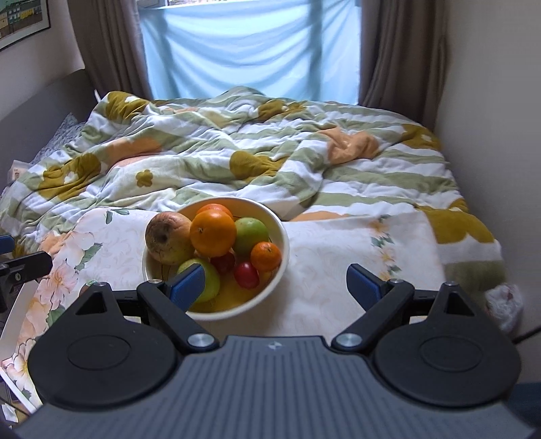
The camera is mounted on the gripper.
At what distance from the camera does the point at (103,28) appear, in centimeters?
91.0 cm.
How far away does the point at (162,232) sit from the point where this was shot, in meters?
0.292 m.
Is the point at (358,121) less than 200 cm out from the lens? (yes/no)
Yes.
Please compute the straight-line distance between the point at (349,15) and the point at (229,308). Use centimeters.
144.4 cm.
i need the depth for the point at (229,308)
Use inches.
11.0 in.
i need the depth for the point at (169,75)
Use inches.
53.7 in.
